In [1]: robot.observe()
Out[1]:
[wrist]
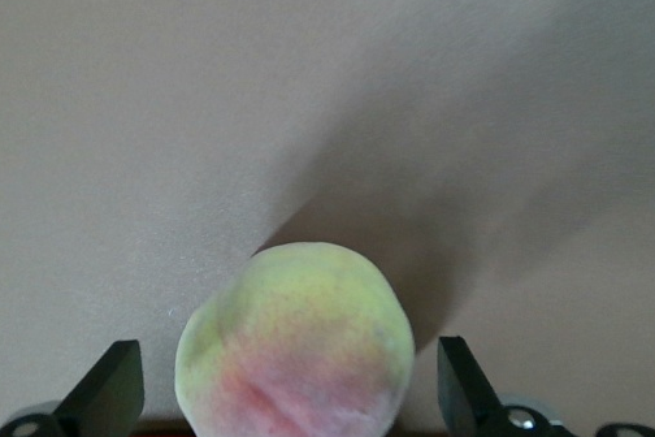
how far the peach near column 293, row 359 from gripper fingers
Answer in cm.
roughly 1.3 centimetres
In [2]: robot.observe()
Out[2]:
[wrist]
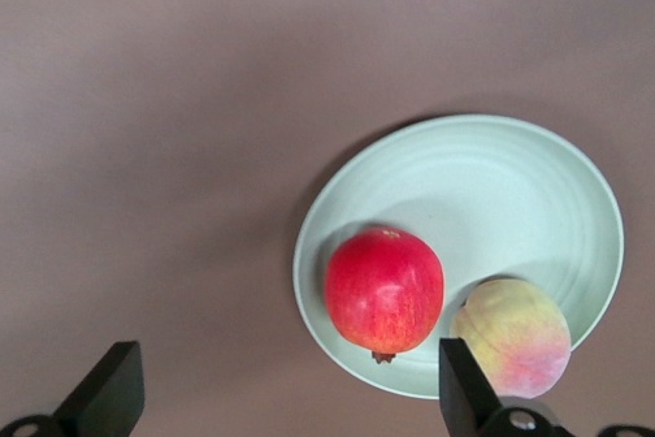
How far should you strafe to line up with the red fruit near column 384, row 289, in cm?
4.7 centimetres right
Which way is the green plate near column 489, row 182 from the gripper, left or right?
right
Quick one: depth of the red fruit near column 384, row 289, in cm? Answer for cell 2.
roughly 29.0 centimetres
